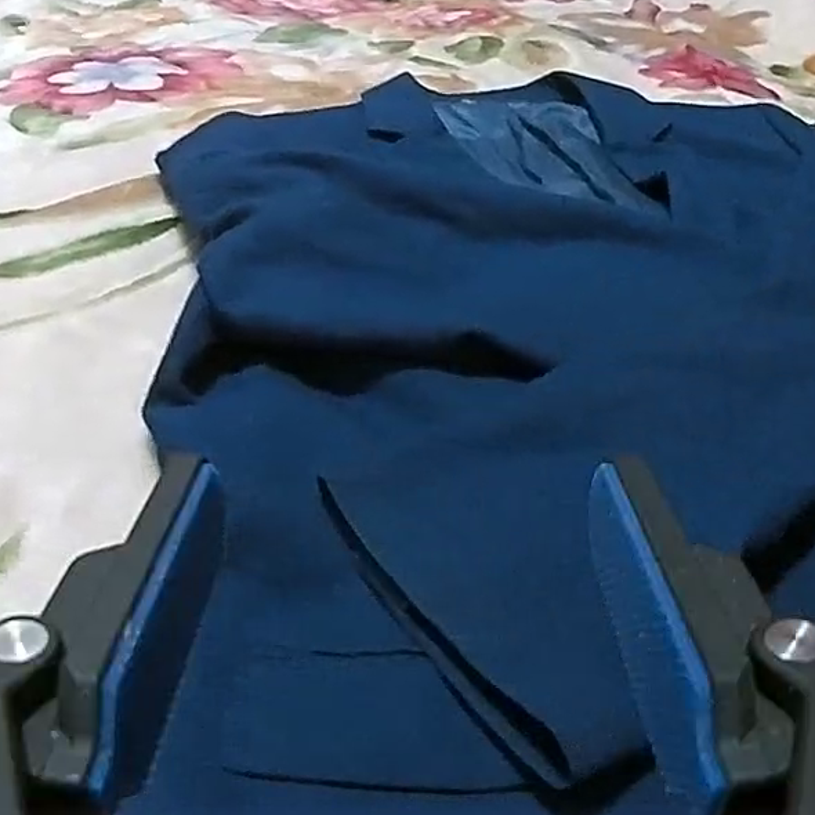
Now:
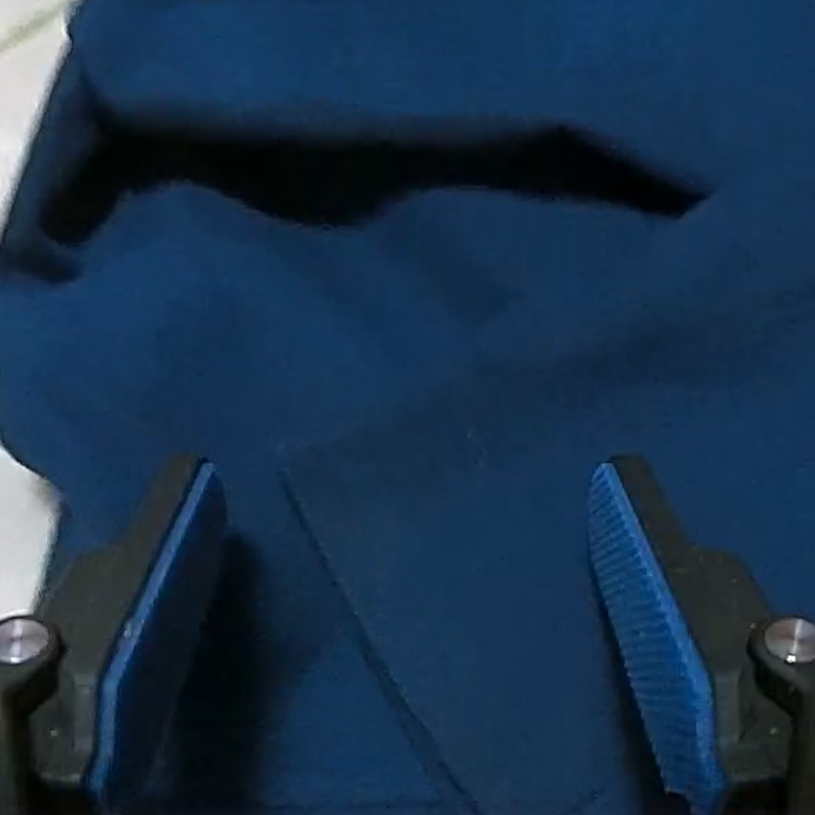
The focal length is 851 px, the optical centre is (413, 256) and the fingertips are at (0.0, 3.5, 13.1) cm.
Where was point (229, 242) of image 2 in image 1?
[290, 394]
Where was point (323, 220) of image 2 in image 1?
[344, 391]
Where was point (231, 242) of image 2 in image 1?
[291, 394]
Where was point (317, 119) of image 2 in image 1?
[343, 331]
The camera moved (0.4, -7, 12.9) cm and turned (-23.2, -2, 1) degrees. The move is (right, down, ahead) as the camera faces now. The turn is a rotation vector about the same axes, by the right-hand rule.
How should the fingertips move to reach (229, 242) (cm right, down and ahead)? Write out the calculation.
Match in image 1: (290, 394)
Lens distortion: small
Without the rotation = (290, 394) rotated by (23.2, 2, -1) degrees = (318, 46)
Shift in y = 46 - 242 = -196 px
Pixels from centre = 46 - 256 = -210 px
Depth = (focal length * move down - pixels from centre * move ahead) / shift = (851 * (-7) - (-210) * 12.9) / (-196) = (-5957 - (-2709)) / (-196) = -3248 / (-196) = 16.6 cm
Right of the camera = (x - centre x) * depth / focal length = (229 - 413) * 16.6 / 851 = -3.6 cm
Down from the camera = (y - centre y) * depth / focal length = (242 - 256) * 16.6 / 851 = -0.3 cm
Offset = (right, down, depth) - fingertips = (-3.6, -0.3, 16.6) - (0.0, 3.5, 13.1) = (-3.6, -3.8, 3.5) cm
If I closed now, would that point be between the fingertips? no
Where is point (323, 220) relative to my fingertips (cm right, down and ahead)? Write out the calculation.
Match in image 1: (344, 391)
Lens distortion: small
Without the rotation = (344, 391) rotated by (23.2, 2, -1) degrees = (373, 42)
Shift in y = 42 - 220 = -178 px
Pixels from centre = 42 - 256 = -214 px
Depth = (focal length * move down - pixels from centre * move ahead) / shift = (851 * (-7) - (-214) * 12.9) / (-178) = (-5957 - (-2760.6)) / (-178) = -3196.4 / (-178) = 18.0 cm
Right of the camera = (x - centre x) * depth / focal length = (323 - 413) * 18.0 / 851 = -1.9 cm
Down from the camera = (y - centre y) * depth / focal length = (220 - 256) * 18.0 / 851 = -0.8 cm
Offset = (right, down, depth) - fingertips = (-1.9, -0.8, 18.0) - (0.0, 3.5, 13.1) = (-1.9, -4.3, 4.9) cm
If I closed now, would that point be between the fingertips? no
